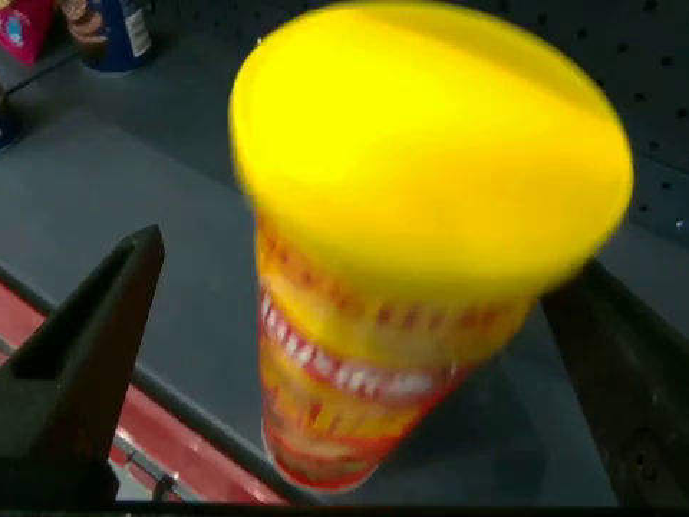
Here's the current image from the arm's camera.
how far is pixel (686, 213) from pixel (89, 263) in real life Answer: 40 centimetres
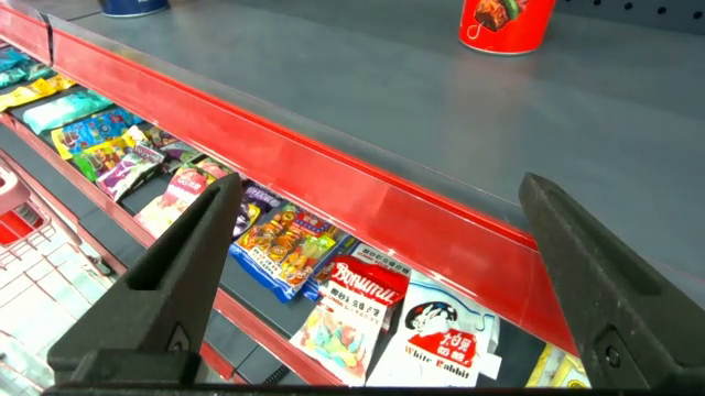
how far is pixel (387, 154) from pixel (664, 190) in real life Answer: 13 centimetres
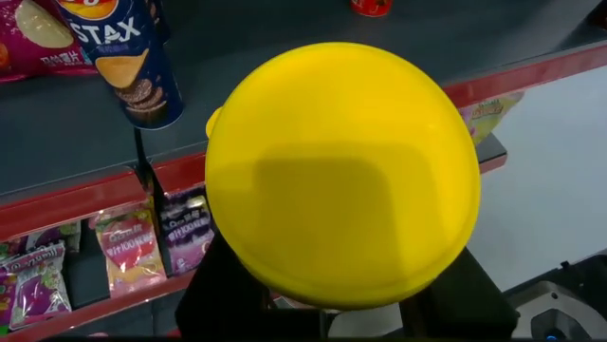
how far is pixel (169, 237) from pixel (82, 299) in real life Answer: 20 centimetres
